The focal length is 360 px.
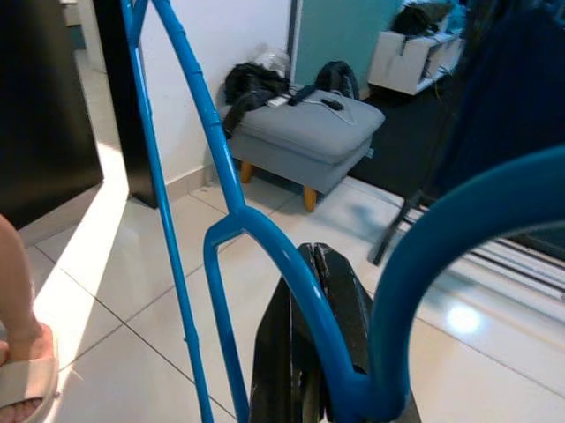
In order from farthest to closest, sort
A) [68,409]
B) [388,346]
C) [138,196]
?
[138,196]
[68,409]
[388,346]

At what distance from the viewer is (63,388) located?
790 millimetres

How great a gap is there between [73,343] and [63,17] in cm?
91.3

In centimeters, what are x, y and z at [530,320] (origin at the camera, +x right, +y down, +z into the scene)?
(72.4, 33.9, 104.3)

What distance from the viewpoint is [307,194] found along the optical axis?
1.327 m

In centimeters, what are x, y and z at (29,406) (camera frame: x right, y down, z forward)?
(-52.0, 41.6, 73.7)

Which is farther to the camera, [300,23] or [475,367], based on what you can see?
[300,23]

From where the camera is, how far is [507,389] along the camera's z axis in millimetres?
863

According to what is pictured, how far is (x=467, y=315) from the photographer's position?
103.7 centimetres

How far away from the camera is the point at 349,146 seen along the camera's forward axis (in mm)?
1192

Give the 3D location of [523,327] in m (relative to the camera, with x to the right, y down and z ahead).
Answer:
(0.688, 0.351, 1.020)

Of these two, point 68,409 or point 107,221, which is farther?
point 107,221

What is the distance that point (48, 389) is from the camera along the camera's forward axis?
76.3 centimetres

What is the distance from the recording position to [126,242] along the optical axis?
3.767 ft

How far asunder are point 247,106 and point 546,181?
1.238m

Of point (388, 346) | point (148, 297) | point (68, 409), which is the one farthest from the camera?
point (148, 297)

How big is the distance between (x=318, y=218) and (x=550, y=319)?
77.5cm

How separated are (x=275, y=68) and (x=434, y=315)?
1017 mm

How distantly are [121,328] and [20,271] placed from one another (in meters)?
0.279

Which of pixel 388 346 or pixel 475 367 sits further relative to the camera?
pixel 475 367

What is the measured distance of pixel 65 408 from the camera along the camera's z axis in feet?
2.486

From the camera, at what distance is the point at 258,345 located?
75 mm
